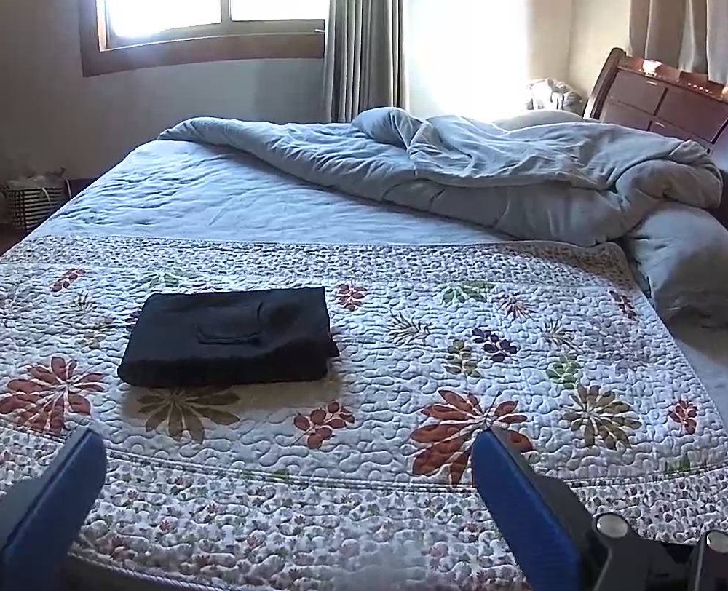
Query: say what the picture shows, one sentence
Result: A gripper's two blue-padded fingers reach toward a folded black cloth item lying on a floral quilt on a bed.
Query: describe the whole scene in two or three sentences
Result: This is a bedroom with bright light coming in at the back and a large bed with a dark wooden headboard on the right. A rumpled grey duvet is pushed toward the far side, and a white quilt with colourful flowers covers the near part, with a folded black cloth item on it. Two blue-padded gripper fingers are in the foreground, open and not holding anything.
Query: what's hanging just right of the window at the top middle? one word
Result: Curtain
Query: Of the two, the floral quilt near 360,488 and the spot at pixel 365,143, which one is farther back?
Result: The spot at pixel 365,143.
